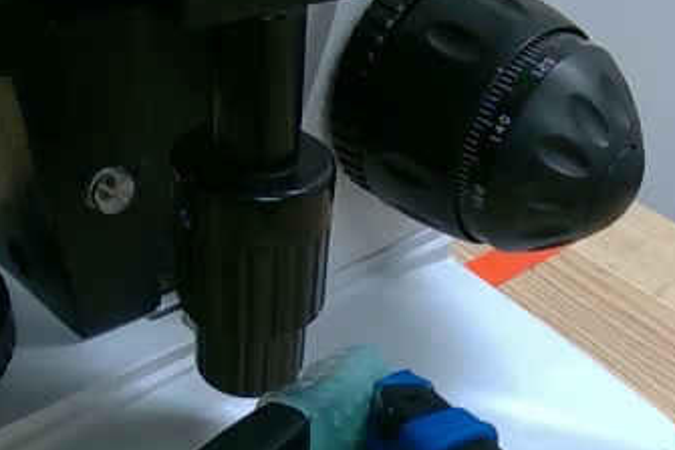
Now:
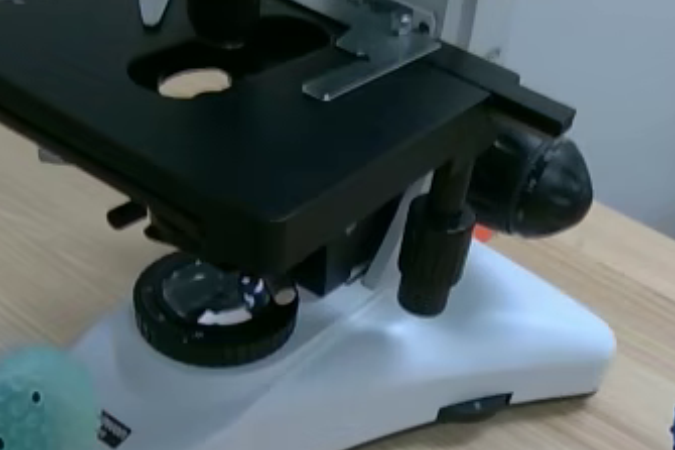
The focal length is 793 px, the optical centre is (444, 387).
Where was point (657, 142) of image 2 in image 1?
out of view
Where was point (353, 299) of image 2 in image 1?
[149, 348]
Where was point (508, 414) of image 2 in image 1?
out of view
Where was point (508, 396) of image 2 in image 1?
out of view
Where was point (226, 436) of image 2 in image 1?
out of view
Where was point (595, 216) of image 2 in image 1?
out of view
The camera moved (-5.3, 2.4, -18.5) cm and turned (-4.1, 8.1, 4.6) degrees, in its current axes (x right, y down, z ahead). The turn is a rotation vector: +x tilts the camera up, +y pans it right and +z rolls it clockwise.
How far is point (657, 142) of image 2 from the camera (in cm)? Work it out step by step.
Match in image 1: out of view, so can't triangulate
Depth by eye ~ 135.6 cm
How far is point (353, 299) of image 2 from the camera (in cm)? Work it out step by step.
Match in image 1: (149, 348)
Lens distortion: small
Corrected for the turn = (149, 348) rotated by (4.1, -8.1, -4.6) degrees = (7, 317)
Parallax in x = 7 - 353 = -346 px
Pixels from centre = 7 - 444 = -437 px
Depth = (focal length * move right - pixels from centre * move ahead) / parallax = (793 * (-5.3) - (-437) * (-18.5)) / (-346) = (-4202.9 - 8084.5) / (-346) = -12287.4 / (-346) = 35.5 cm
